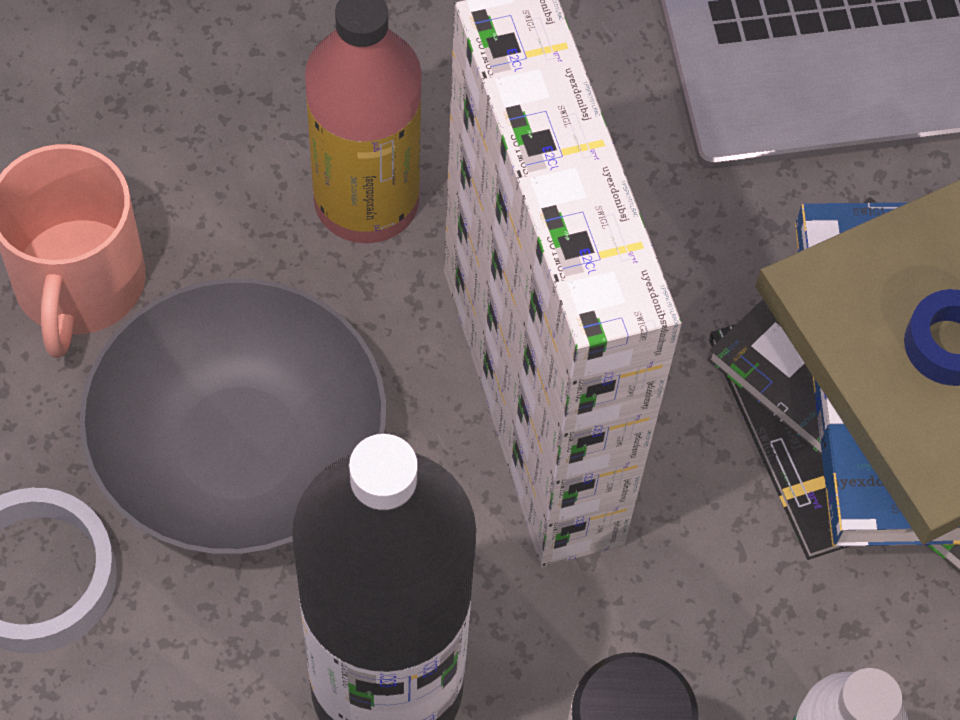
Comparing the bottle at column 385, row 584 with the mug at column 67, row 223, the object at greater depth is the mug.
Comparing the bowl at column 226, row 411 with the box at column 552, row 276, the object at greater depth is the bowl.
The depth of point column 948, row 303 is 4.0 feet.
The real-world distance between the box at column 552, row 276 and the bowl at column 226, row 411 is approximately 1.1 feet.
